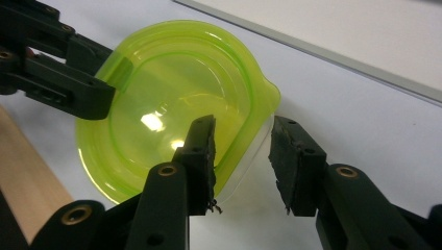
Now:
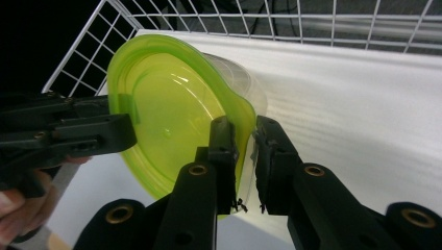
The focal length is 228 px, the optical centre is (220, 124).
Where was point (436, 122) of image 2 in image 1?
out of view
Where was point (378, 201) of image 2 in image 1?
out of view
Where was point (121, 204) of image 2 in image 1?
on the gripper
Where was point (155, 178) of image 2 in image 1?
moved
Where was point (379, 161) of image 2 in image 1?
out of view
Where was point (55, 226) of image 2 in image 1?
out of view
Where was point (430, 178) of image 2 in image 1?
out of view
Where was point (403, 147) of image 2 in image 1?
out of view
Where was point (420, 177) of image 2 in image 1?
out of view
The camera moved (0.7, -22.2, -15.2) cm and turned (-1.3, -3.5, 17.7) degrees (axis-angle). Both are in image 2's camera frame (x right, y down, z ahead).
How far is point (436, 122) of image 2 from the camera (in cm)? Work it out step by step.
Same point in image 1: out of view, so can't triangulate
Depth ≈ 14.2 cm
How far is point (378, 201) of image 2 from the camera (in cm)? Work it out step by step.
Same point in image 1: out of view, so can't triangulate
Depth ≈ 13.8 cm
